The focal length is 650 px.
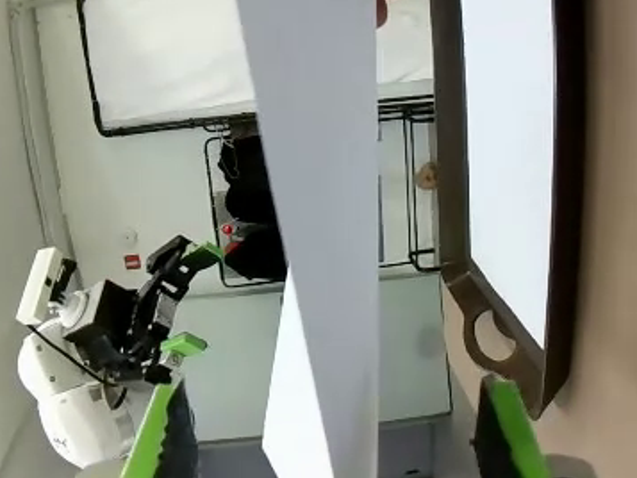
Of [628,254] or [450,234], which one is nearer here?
[628,254]

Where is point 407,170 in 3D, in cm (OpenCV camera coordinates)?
(59.9, -46.0, 428.6)

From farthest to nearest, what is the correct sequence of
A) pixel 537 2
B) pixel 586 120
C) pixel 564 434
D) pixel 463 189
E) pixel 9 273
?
1. pixel 9 273
2. pixel 463 189
3. pixel 564 434
4. pixel 537 2
5. pixel 586 120

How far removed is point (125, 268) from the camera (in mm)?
4595

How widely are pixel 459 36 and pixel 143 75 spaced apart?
3682 mm

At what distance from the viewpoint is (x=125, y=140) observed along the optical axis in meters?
4.260

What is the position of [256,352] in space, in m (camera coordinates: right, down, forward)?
(-0.489, 0.889, 4.990)

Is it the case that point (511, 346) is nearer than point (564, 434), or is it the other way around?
point (564, 434)

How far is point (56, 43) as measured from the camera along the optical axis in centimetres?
400.7

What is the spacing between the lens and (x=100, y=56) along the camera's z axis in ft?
12.874

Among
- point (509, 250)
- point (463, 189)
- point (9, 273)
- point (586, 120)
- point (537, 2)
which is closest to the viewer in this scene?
point (586, 120)

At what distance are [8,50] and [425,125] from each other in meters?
2.750

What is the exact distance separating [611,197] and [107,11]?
13.272ft

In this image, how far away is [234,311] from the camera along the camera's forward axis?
191.79 inches

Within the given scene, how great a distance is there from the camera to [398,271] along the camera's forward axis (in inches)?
183.34

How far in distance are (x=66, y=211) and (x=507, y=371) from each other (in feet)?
14.358

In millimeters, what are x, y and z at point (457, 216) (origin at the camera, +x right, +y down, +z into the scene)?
(147, -23, 673)

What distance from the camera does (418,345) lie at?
488.7cm

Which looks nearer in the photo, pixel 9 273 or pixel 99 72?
pixel 9 273

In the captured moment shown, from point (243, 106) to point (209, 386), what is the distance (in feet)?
7.684

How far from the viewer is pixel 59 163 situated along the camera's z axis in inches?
169.36

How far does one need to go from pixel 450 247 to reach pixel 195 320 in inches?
173.54

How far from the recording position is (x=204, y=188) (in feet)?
14.428
